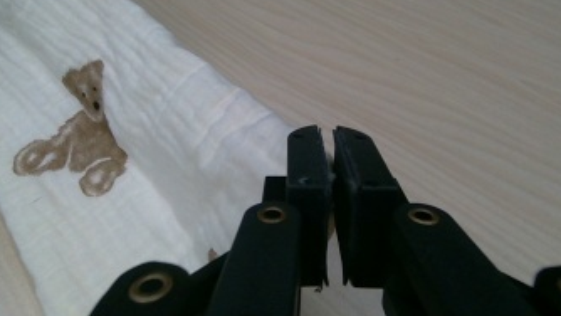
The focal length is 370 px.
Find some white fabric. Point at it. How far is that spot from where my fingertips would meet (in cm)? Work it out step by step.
Where the fingertips would meet: at (318, 157), depth ~ 11.2 cm
White fabric: at (42, 19), depth ~ 23.6 cm
Forward = object depth - fingertip depth = 23.6 - 11.2 = 12.4 cm
Right of the fingertips ~ -17.0 cm
Down from the fingertips ~ -8.1 cm
Total distance = sqrt(forward**2 + right**2 + down**2) = sqrt(12.4**2 + (-17.0)**2 + (-8.1)**2) = 22.5 cm
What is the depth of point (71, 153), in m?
0.216
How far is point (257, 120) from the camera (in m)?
0.154
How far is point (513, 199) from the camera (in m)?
0.197
